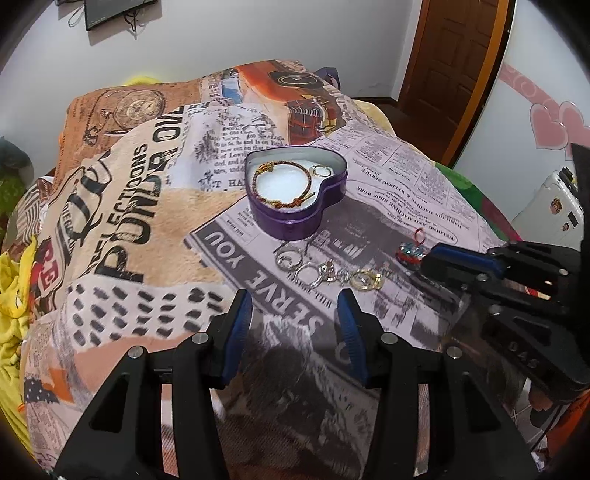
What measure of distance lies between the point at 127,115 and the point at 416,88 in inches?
81.29

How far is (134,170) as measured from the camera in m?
0.223

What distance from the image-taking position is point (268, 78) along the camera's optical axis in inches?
20.11

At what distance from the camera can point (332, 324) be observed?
0.461 feet

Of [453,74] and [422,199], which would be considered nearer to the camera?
[422,199]

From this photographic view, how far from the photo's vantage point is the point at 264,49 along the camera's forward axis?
38.95 inches

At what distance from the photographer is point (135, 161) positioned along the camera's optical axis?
0.740 feet

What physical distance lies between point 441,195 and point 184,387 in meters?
0.296

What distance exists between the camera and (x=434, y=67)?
3.814ft

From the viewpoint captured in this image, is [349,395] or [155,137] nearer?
[349,395]

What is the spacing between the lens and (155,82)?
2.726 feet

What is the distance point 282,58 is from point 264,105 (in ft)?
3.931

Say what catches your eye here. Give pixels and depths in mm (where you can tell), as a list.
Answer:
- ring (320, 171)
- red-and-gold bracelet (282, 185)
- purple heart-shaped tin (295, 218): 171 mm
- newspaper-print blanket (148, 222): 165 mm
- wooden door (454, 55)

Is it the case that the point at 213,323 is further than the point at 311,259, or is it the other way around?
the point at 311,259

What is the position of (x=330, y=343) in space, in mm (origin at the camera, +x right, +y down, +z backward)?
(22, 67, -132)

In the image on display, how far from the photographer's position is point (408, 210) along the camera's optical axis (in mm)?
210

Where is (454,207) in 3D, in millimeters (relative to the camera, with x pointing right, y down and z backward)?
(186, -36, -218)

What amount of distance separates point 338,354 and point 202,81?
2.543 feet
